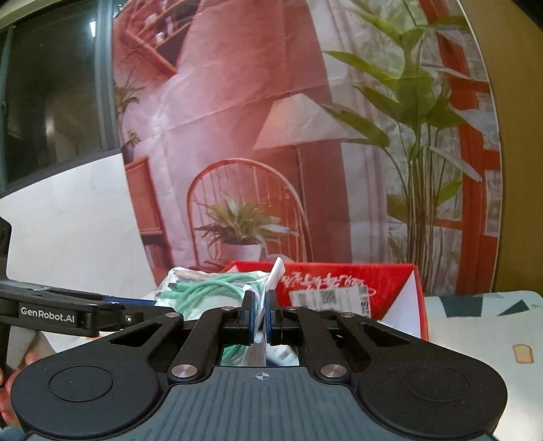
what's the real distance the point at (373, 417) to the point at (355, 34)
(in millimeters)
About 664 millimeters
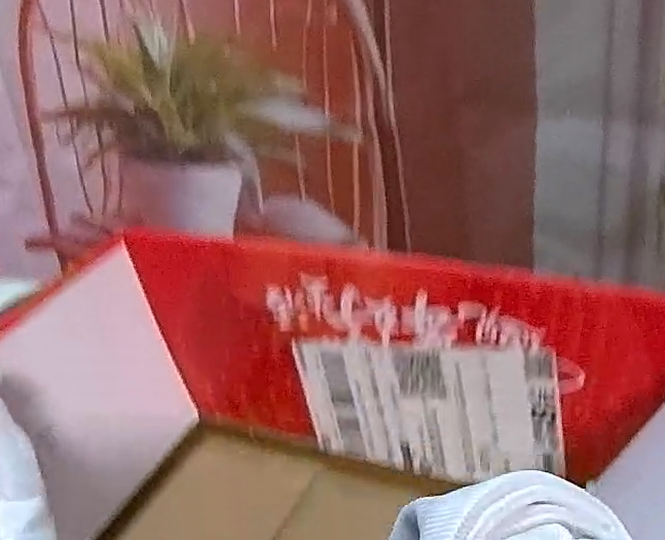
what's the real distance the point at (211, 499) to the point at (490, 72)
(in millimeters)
About 355 millimeters
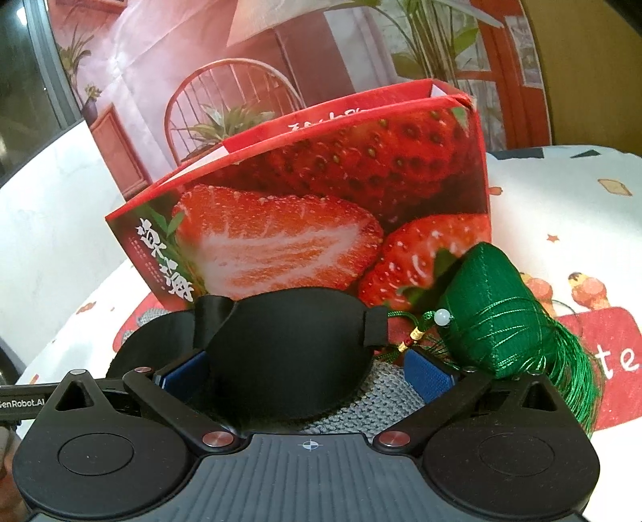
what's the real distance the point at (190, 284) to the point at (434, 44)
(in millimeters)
About 582 millimeters
